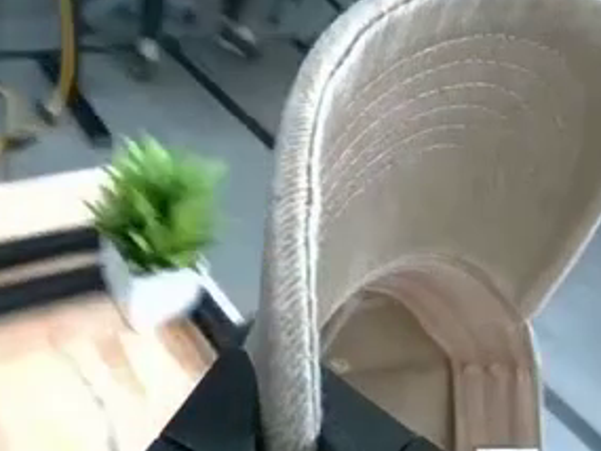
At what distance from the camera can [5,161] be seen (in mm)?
2165

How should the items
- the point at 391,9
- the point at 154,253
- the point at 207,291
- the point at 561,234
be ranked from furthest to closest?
1. the point at 207,291
2. the point at 154,253
3. the point at 561,234
4. the point at 391,9

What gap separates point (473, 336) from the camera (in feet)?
0.605

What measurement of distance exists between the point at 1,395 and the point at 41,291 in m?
0.113

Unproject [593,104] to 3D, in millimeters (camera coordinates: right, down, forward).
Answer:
(63, -26, 161)

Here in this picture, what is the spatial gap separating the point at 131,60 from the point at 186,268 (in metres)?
2.713

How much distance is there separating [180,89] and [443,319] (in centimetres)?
290.0

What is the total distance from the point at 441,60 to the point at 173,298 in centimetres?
47.0

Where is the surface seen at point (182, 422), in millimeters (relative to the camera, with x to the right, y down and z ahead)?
(-14, 23, 76)

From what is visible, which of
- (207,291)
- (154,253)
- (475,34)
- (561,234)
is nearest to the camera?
(475,34)

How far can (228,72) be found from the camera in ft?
10.553

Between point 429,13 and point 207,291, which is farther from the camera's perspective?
point 207,291

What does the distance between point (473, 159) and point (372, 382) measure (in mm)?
61

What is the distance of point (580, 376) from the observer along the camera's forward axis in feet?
6.781

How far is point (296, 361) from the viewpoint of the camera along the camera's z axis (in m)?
0.083

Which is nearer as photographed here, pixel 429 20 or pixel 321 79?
pixel 321 79

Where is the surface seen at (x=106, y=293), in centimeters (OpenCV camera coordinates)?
(-17.9, 6.3, 60.8)

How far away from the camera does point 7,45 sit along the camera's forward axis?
277.7 centimetres

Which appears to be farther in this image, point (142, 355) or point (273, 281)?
point (142, 355)

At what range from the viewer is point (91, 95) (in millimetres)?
2713

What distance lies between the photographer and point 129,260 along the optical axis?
0.541 metres

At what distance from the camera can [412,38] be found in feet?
0.423

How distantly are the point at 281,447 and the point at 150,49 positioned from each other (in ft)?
9.953
